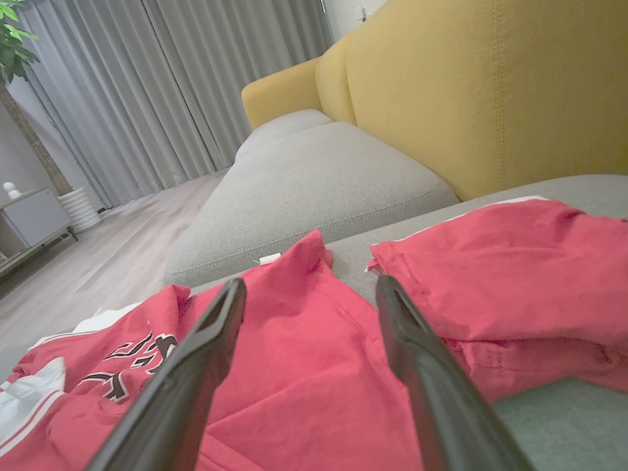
<question>What's the range from the camera to the point at (553,447)?</question>
<answer>13.4 centimetres.</answer>
<question>Say the depth of the point at (275,275).</question>
<answer>27.5 centimetres.</answer>
<question>Hey, which is nearer the camera, the point at (214,211) or the point at (218,16)?</question>
<answer>The point at (214,211).</answer>
